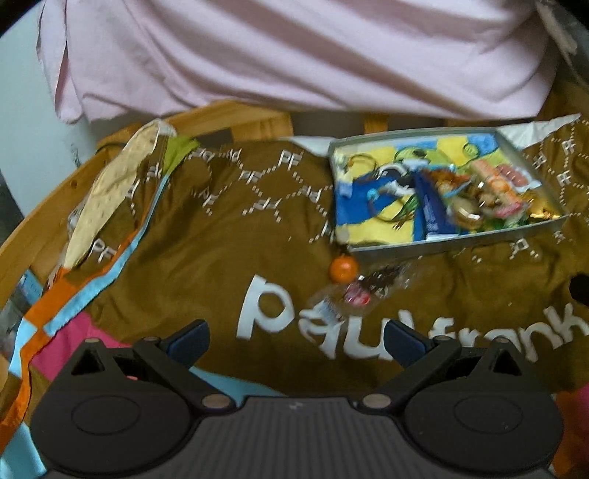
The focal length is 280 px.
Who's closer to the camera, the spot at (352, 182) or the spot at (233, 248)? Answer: spot at (233, 248)
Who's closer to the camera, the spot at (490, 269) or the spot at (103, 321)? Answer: spot at (103, 321)
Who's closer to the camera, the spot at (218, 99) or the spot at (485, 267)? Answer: spot at (485, 267)
